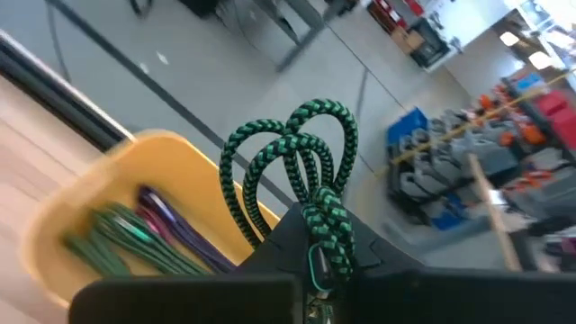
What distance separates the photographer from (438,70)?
16.954 feet

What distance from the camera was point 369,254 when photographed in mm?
67

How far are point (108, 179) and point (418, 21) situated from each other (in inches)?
235.02

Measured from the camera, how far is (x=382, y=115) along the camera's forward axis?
3.722 metres

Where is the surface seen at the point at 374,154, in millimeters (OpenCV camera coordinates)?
(897, -98, 2943)

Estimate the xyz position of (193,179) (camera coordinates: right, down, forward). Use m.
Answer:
(-0.089, 0.015, 0.281)

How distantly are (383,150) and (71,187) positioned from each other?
3.197 meters

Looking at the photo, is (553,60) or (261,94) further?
(553,60)

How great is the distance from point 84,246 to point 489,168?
2297 millimetres

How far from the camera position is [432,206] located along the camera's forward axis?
2.595 meters

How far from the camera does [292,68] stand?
2.776 metres

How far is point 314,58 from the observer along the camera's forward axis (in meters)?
3.284

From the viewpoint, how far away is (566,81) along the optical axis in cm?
219.2

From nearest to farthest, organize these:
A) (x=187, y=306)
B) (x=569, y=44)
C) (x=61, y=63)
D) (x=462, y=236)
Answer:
(x=187, y=306), (x=61, y=63), (x=462, y=236), (x=569, y=44)

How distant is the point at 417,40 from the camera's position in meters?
5.179

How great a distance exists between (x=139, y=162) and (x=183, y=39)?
76.58 inches

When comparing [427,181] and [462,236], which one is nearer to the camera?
[462,236]
